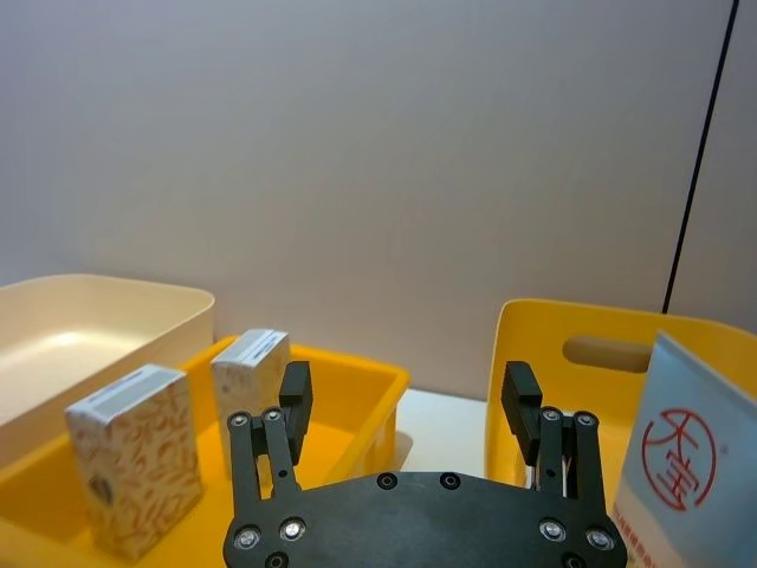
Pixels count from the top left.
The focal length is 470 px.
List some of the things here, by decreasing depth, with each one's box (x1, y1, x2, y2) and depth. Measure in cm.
cream plastic bin: [0, 275, 214, 466]; 55.8 cm
yellow plastic bin: [485, 299, 757, 503]; 44.2 cm
yellow plastic bin: [0, 337, 409, 568]; 41.1 cm
patterned cardboard box: [212, 329, 291, 484]; 31.7 cm
patterned cardboard box: [66, 364, 201, 560]; 26.5 cm
white paper bag: [613, 335, 757, 568]; 17.3 cm

